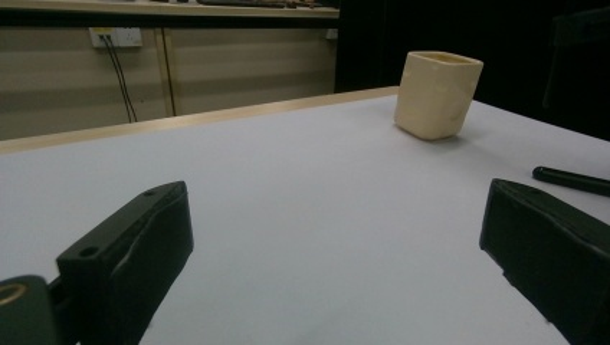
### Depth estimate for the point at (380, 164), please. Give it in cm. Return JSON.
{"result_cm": 37.4}

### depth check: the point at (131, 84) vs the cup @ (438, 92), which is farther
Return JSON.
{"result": "point at (131, 84)"}

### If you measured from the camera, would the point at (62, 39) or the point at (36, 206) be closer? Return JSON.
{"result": "point at (36, 206)"}

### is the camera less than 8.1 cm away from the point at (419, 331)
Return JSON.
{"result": false}

